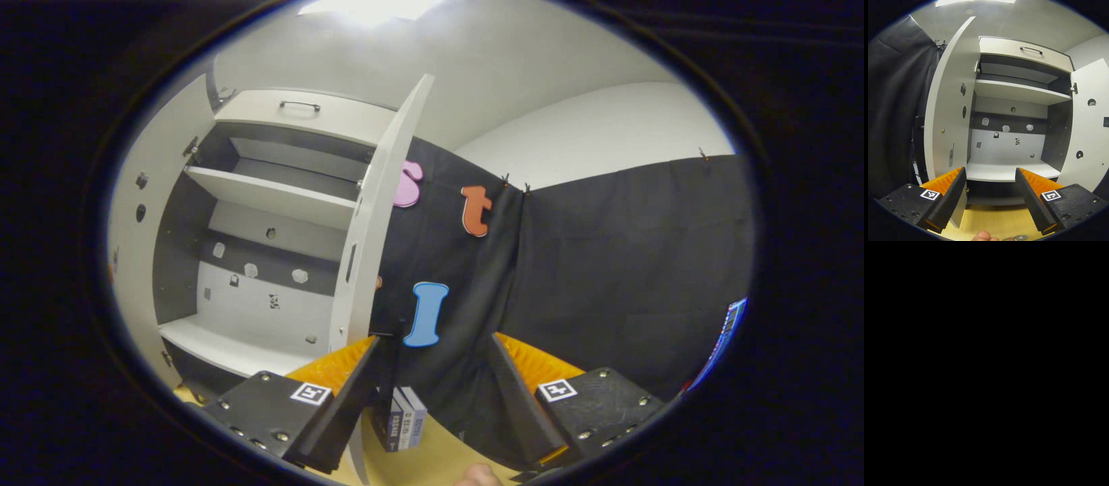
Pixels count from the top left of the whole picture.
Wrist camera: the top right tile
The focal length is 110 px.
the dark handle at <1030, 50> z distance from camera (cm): 38.7
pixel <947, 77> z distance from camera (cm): 14.1
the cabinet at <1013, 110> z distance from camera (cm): 66.6
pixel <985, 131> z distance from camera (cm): 66.1
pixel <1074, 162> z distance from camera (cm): 31.2
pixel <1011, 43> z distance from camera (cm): 39.0
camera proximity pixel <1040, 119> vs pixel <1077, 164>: pixel <1077, 164>
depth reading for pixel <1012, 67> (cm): 50.9
